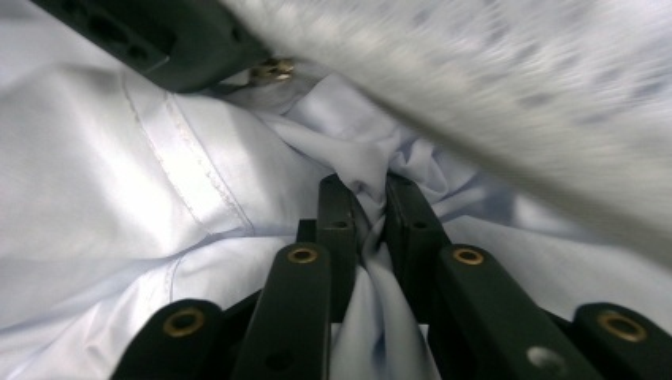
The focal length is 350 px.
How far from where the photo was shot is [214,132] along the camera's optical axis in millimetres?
90

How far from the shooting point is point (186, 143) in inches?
3.54

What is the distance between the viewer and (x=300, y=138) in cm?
9.6

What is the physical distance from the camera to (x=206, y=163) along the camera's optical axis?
9.0 centimetres

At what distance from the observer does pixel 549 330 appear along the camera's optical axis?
0.174ft

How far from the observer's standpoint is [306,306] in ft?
0.190

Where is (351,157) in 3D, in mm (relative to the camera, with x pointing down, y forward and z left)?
(-9, 96, -4)

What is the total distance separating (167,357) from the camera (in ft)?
0.163

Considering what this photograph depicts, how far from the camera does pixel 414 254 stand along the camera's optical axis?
3.10 inches

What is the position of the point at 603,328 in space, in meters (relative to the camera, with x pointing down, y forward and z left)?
(0.023, 0.056, -0.044)

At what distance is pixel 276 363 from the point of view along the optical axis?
0.049 m

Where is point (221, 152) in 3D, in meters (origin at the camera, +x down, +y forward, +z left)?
(-0.010, 0.090, 0.030)
